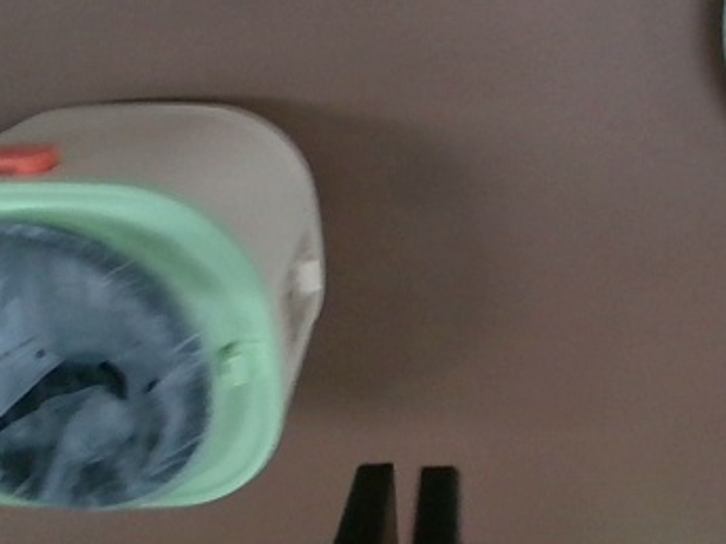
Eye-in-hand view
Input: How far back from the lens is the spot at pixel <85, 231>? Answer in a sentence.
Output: The distance from the camera to the spot at pixel <85, 231> is 32.8 cm.
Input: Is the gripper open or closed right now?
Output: It is slightly open, with a narrow gap between its two dark fingers.
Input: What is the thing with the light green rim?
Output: It looks like a small bin lined with a dark grey plastic bag.
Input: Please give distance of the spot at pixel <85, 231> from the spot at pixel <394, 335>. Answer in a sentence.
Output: Going straight from the spot at pixel <85, 231> to the spot at pixel <394, 335> covers 24.1 cm.
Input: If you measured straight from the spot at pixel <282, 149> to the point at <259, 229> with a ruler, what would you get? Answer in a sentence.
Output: The distance separating the spot at pixel <282, 149> and the point at <259, 229> is roughly 8.7 cm.
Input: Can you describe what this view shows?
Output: A pale, rounded container with a green rim sits on a plain brownish surface, partly cut off by the left edge. Its opening is filled with crumpled dark grey material that looks like a plastic liner, and a red piece shows near its top. Two dark gripper fingers reach in from the bottom, and most of the surface is bare.
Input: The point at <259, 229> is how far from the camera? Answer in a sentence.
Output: The camera sees the point at <259, 229> at a depth of 36.7 cm.
